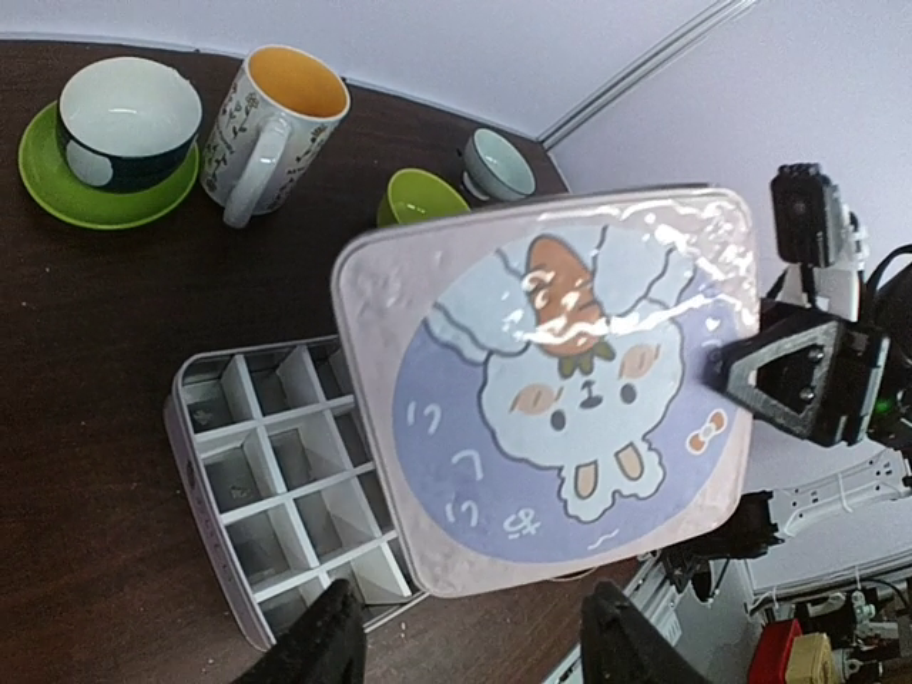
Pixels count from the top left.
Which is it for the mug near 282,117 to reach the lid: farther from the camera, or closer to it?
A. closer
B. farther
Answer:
A.
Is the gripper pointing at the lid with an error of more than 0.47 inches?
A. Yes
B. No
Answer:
A.
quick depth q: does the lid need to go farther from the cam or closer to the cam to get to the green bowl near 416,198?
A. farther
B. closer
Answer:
A.
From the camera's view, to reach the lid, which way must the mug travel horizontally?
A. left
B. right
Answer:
B.
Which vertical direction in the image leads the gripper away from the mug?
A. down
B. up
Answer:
A.
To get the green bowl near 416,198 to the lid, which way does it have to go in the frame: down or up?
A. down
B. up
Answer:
A.
